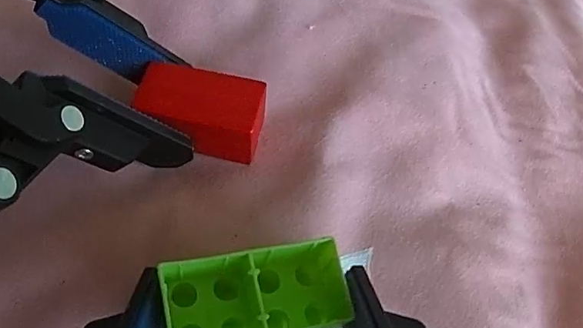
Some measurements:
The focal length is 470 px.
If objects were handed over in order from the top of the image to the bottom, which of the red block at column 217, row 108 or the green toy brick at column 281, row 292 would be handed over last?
the green toy brick
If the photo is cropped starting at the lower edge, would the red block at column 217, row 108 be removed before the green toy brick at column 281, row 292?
no
